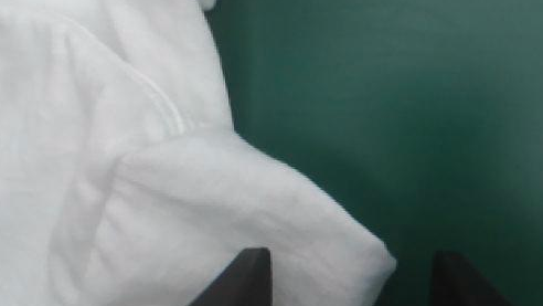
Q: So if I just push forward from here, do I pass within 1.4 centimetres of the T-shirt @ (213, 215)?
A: no
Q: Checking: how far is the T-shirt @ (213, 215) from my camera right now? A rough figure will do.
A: 13 centimetres
